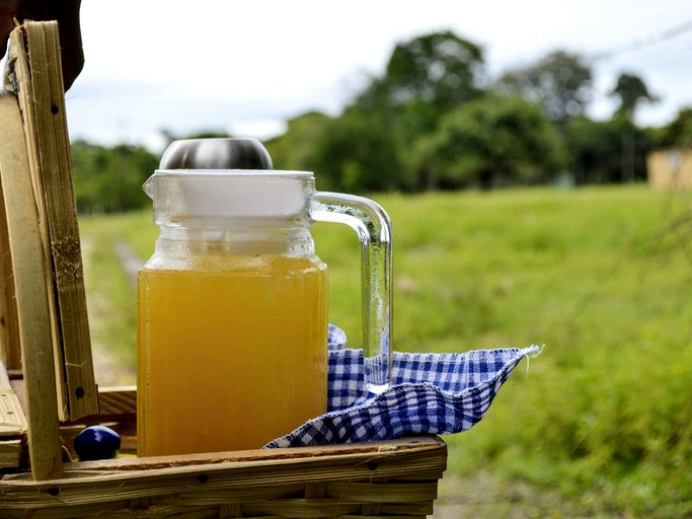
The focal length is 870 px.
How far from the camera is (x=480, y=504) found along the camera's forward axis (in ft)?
9.90

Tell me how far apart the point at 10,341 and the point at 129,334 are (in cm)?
452

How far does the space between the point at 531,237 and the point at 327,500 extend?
857 cm

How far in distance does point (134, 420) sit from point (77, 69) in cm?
46

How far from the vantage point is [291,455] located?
72 cm

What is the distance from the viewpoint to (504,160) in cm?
2636

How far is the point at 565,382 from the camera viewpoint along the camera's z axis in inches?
157

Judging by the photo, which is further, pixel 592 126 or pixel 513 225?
pixel 592 126

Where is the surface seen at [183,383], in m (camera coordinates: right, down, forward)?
(-0.15, 0.11, 0.79)

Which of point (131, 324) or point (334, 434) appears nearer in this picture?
point (334, 434)

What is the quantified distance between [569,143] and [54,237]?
26.0 metres

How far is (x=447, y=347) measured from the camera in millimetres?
5111

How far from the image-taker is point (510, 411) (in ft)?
12.5

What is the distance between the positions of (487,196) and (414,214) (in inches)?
117

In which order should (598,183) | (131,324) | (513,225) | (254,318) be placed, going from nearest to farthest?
(254,318)
(131,324)
(513,225)
(598,183)

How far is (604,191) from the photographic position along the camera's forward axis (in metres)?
14.5

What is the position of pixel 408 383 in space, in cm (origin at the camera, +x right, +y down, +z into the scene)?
(6, 11, 77)

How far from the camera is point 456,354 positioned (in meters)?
0.93

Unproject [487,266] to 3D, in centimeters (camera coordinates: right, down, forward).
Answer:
(130, 6, 798)

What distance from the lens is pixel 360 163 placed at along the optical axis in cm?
2213

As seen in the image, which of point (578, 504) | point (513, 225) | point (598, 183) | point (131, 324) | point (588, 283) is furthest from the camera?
point (598, 183)

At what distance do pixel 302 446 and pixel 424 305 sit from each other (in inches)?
220

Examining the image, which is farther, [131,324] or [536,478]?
[131,324]
